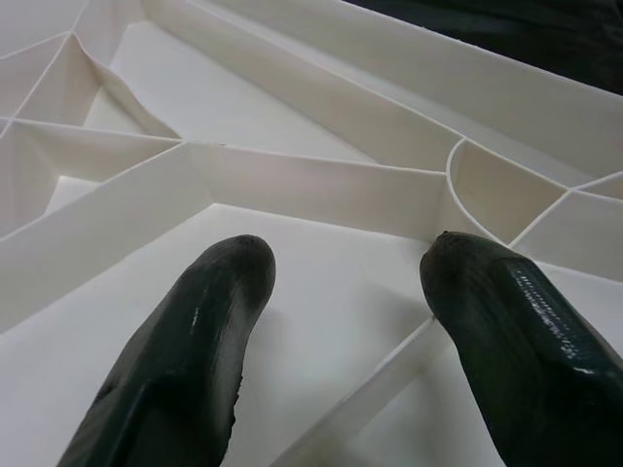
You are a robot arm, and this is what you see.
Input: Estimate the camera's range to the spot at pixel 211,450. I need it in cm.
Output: 6cm
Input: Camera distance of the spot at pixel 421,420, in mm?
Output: 105mm
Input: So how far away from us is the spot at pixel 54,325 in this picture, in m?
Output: 0.14m
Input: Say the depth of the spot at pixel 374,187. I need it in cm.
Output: 14cm
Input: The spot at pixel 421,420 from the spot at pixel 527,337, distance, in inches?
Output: 2in
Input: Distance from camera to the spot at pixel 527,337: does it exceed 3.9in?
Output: no
